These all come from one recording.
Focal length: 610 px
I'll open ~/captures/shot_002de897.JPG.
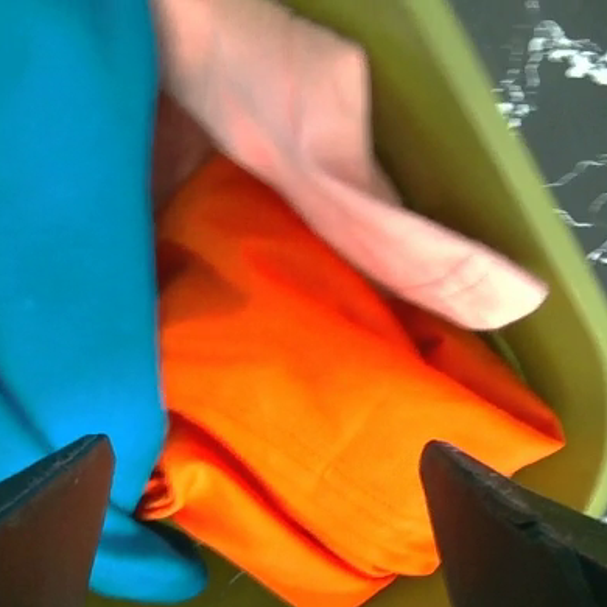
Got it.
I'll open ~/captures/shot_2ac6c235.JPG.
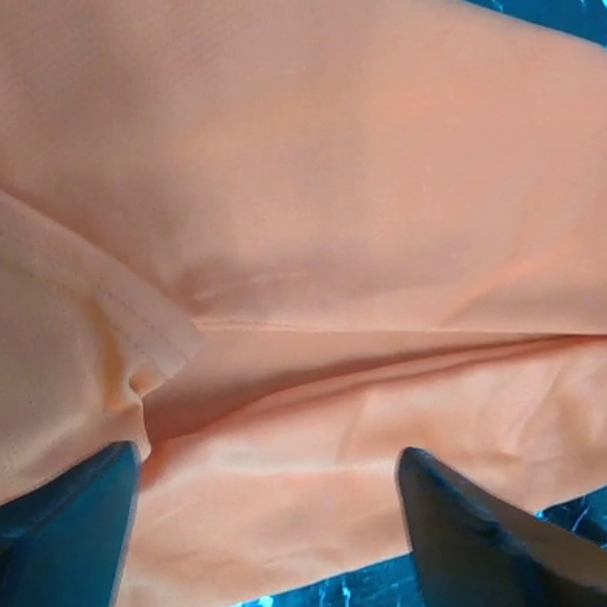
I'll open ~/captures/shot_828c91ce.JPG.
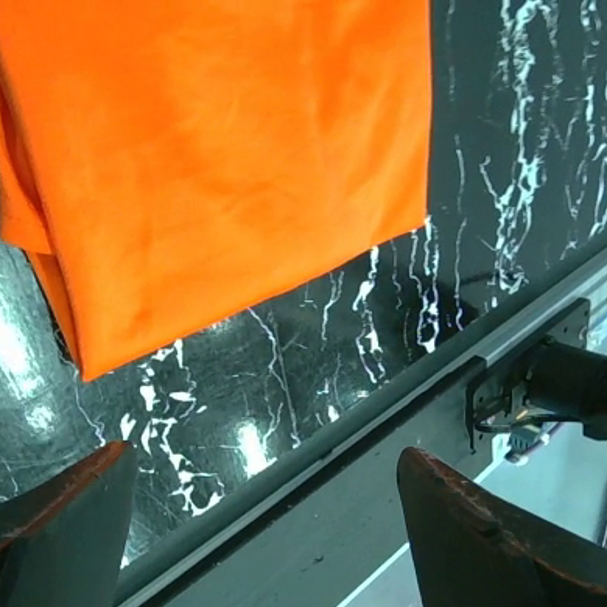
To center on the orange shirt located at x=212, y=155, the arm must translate left.
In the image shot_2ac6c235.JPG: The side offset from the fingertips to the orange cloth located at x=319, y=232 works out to 1.5 centimetres to the right.
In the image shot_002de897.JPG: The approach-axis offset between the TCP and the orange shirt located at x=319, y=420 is 3.3 centimetres.
